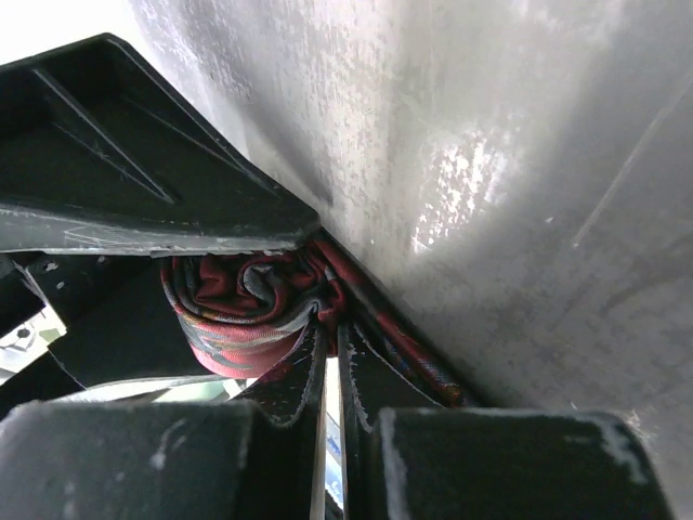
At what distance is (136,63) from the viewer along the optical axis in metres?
0.117

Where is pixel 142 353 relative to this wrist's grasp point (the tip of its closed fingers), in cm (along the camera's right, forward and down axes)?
(-7.3, 1.0, 1.4)

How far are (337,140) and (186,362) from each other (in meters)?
0.105

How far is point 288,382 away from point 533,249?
5.3cm

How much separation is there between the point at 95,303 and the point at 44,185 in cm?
8.8

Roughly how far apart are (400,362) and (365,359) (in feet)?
0.072

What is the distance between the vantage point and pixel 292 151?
4.66 inches

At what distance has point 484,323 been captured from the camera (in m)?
0.089

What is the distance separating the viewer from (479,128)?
6.3cm

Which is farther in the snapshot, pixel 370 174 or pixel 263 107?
pixel 263 107

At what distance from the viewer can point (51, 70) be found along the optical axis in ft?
0.353

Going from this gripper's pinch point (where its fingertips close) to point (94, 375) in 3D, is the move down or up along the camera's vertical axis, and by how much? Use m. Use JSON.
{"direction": "down", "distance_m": 0.020}

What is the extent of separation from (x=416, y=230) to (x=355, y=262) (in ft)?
0.123

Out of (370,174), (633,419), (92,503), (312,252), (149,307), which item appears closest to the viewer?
(92,503)

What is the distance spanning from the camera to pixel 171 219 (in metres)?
0.100

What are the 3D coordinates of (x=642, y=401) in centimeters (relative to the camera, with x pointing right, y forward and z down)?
(4.7, 6.6, 2.2)

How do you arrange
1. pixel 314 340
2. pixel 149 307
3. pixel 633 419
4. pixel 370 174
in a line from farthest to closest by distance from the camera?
pixel 149 307, pixel 314 340, pixel 370 174, pixel 633 419

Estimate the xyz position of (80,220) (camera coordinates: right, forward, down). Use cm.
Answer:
(-6.0, 9.6, -1.0)

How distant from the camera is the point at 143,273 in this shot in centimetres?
18.3

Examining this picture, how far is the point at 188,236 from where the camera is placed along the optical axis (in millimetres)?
102

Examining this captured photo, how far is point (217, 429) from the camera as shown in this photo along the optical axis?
0.033m

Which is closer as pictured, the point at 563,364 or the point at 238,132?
the point at 563,364

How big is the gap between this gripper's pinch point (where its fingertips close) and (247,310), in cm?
3.4

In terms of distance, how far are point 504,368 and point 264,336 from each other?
69mm

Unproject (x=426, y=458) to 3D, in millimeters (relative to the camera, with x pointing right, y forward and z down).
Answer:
(6, 32, 15)

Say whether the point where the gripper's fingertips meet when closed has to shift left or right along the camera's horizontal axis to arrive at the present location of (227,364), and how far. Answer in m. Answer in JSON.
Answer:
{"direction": "left", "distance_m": 0.035}
